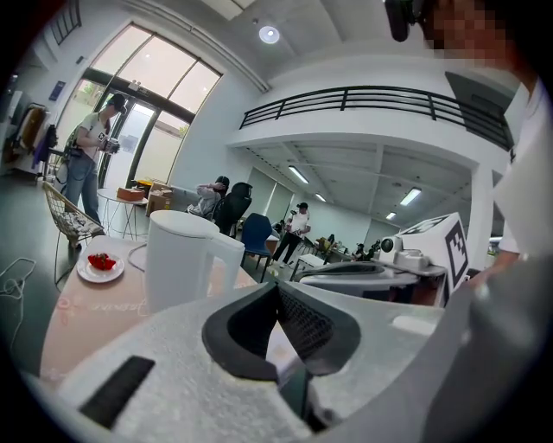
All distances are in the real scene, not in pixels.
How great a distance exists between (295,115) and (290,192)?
3.422 metres

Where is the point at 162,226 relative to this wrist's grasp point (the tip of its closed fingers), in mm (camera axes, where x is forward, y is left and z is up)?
(49, 179, 42)

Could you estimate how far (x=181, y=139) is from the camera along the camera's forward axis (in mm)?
2807

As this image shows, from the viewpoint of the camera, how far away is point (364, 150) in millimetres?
2110

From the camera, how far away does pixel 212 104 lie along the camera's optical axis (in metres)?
2.705

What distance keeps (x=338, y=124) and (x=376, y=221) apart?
4.244 metres

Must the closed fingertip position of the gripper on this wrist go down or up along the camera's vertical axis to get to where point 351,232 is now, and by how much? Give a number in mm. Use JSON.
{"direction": "down", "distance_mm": 474}

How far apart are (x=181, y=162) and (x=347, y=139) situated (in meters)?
3.819

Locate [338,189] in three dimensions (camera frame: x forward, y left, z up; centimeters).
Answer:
(464.5, -233.4, 109.7)

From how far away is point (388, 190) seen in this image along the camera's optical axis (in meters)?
2.962

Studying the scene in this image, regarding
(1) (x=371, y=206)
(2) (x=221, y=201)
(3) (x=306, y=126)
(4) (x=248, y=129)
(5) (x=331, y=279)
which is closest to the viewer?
(5) (x=331, y=279)

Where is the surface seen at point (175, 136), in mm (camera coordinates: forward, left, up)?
(2652, 2736, 2232)

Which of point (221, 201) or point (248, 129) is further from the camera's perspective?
point (248, 129)

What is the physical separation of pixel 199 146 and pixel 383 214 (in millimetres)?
6584

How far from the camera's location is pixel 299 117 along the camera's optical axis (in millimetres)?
2251

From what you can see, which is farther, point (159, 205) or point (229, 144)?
point (229, 144)

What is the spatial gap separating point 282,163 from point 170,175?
3.384 metres

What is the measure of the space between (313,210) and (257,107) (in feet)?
14.242

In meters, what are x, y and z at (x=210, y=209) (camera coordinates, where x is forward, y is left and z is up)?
(1.433, 0.781, 0.104)

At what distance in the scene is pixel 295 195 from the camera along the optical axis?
219.63 inches

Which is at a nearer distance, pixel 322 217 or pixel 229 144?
pixel 229 144

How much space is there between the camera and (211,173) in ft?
11.564

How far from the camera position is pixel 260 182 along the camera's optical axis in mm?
4746

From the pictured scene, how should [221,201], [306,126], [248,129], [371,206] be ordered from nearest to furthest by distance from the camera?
1. [221,201]
2. [306,126]
3. [248,129]
4. [371,206]

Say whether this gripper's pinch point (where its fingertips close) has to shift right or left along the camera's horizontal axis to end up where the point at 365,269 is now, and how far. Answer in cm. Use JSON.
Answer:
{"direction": "right", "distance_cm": 9.2}

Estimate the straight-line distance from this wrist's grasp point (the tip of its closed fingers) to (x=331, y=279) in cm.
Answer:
3.9

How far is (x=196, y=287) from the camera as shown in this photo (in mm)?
200
